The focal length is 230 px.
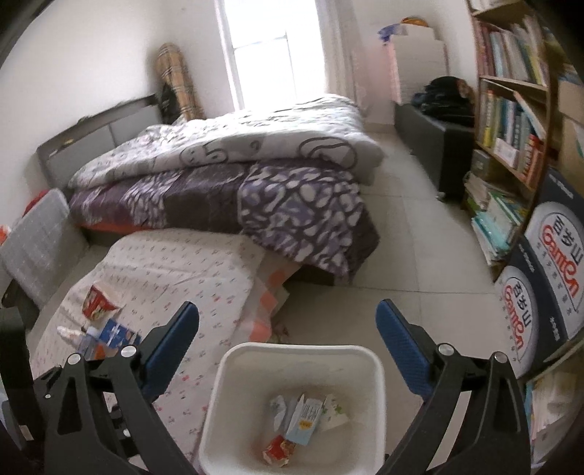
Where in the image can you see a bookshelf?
[511,120]

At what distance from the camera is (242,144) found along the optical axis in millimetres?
593

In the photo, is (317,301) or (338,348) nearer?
(338,348)

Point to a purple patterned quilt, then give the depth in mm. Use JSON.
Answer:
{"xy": [292, 212], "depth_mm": 477}

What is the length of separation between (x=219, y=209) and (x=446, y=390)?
0.553 m

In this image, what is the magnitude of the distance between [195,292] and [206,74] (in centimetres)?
281.9

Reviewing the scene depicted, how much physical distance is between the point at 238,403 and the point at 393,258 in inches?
26.38

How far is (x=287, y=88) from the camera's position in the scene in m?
2.082

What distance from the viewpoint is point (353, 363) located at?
27.9 centimetres

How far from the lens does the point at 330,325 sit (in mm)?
588

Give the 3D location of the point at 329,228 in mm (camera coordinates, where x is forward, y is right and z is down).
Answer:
(471, 90, -30)

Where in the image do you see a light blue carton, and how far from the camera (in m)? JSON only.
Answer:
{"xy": [304, 420], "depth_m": 0.341}

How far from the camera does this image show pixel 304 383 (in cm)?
35.7

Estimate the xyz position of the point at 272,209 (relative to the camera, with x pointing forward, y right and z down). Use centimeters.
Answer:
(49.2, -3.3, -7.3)

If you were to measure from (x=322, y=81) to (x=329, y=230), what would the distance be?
7.237 feet

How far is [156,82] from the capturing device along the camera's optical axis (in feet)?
5.882

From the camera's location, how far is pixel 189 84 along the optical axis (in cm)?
208.8

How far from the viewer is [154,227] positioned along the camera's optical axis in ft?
2.174

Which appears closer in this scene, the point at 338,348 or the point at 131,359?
the point at 131,359

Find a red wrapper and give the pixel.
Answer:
(279, 451)

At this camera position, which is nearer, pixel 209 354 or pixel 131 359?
pixel 131 359
